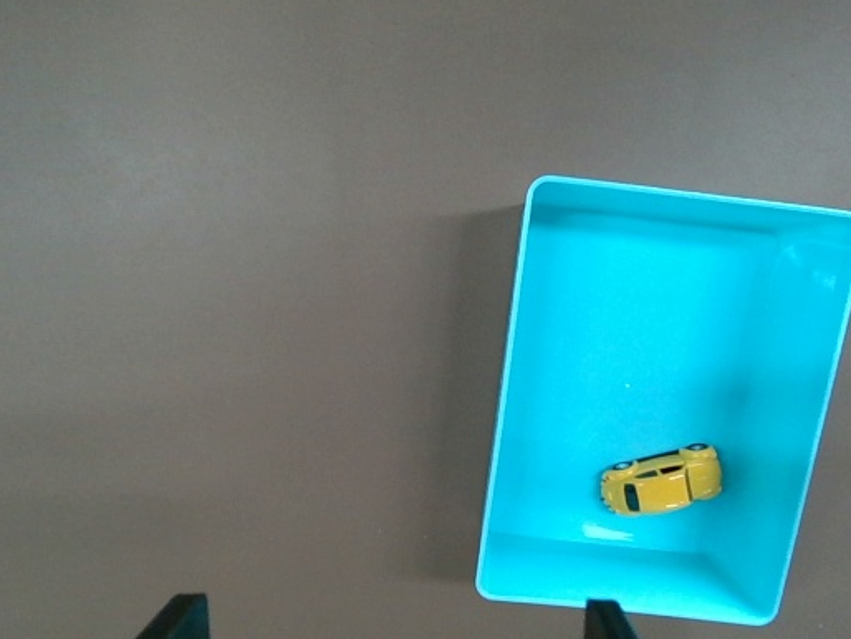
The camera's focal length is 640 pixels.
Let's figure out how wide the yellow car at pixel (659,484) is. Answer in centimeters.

4.8 cm

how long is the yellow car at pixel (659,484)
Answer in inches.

4.1 in

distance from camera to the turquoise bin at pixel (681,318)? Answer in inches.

22.0 in

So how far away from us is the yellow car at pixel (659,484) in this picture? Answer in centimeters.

55.0 cm

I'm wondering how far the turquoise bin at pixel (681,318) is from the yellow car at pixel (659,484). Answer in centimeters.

14.5 cm

